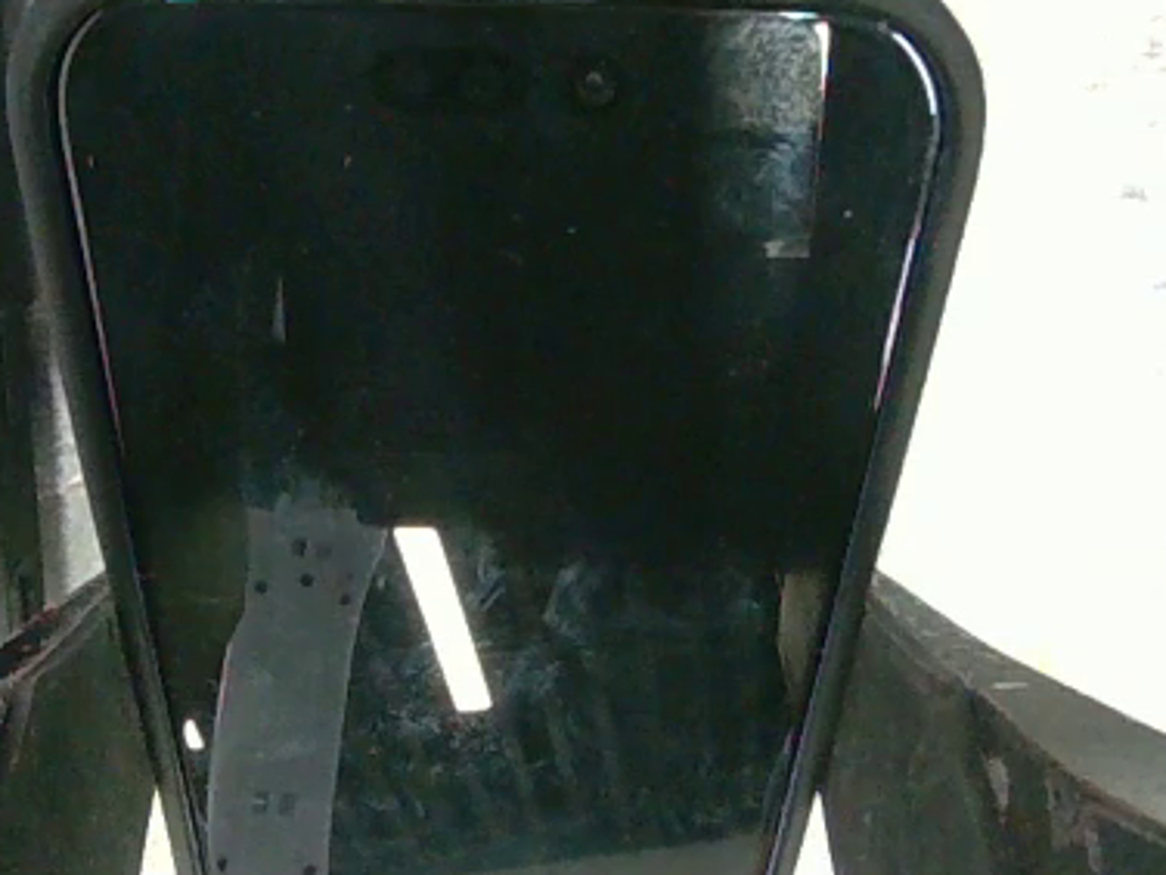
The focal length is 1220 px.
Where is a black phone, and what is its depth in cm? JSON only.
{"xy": [497, 262], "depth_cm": 10.0}
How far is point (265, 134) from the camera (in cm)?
9.5
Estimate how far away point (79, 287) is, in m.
0.10
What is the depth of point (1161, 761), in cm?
8.5
